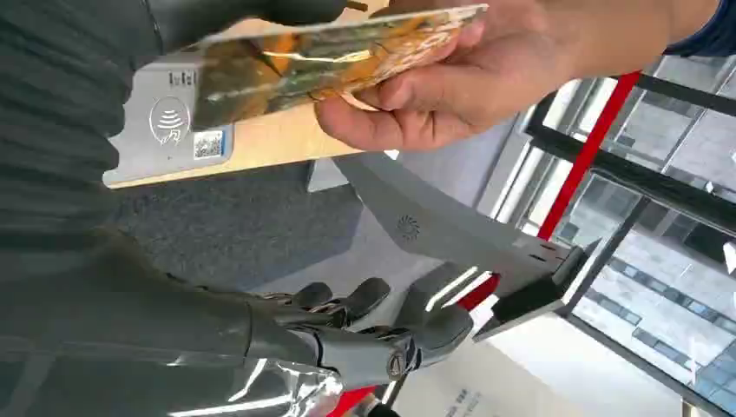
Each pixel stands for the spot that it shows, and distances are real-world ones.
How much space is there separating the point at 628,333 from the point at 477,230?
9.392 feet

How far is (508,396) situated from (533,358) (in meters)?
0.36

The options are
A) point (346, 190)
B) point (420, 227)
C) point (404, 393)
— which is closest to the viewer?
point (420, 227)

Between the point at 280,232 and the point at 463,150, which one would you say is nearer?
the point at 280,232

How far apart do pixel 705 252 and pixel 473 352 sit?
1892 millimetres

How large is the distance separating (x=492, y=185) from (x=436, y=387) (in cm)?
189.8

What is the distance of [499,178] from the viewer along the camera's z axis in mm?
3152

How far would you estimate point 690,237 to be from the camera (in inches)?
111.09

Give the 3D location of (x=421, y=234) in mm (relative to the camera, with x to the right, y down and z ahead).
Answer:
(179, 81, 1283)

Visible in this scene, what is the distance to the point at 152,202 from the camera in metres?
1.08

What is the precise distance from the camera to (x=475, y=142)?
2.62 meters

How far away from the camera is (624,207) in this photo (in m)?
3.05

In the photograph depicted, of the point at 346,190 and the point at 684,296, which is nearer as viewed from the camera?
the point at 346,190

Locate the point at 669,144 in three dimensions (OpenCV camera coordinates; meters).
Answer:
(2.333, -0.517, 2.881)

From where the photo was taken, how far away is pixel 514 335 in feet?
10.28

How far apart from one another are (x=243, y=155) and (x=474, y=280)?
3.40 meters

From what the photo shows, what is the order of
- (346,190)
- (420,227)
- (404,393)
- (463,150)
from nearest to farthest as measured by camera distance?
1. (420,227)
2. (346,190)
3. (463,150)
4. (404,393)

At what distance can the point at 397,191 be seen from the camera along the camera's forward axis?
1.30m

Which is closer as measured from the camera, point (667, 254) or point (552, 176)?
point (667, 254)

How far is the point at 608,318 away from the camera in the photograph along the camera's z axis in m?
3.23

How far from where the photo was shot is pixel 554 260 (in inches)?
42.43

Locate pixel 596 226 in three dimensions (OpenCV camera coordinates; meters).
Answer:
(1.966, 0.130, 3.217)

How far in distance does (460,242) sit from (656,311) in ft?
9.26
